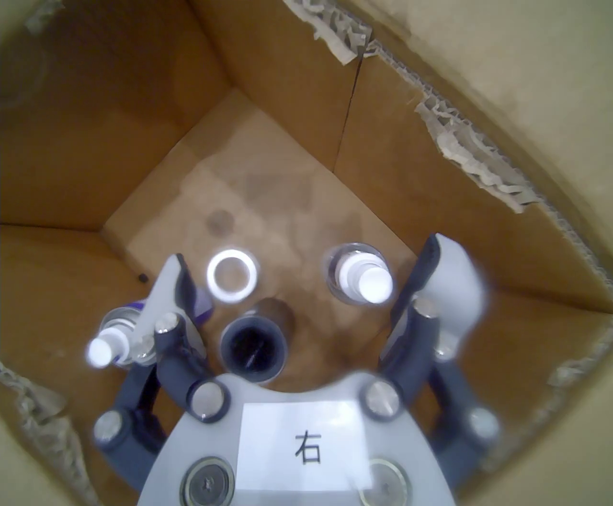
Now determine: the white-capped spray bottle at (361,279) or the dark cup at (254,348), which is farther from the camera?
the dark cup

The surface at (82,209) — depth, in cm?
22 centimetres

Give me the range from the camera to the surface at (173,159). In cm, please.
24 centimetres

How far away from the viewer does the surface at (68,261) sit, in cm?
19 centimetres

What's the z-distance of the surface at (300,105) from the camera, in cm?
16 centimetres

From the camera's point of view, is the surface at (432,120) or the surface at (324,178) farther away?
the surface at (324,178)

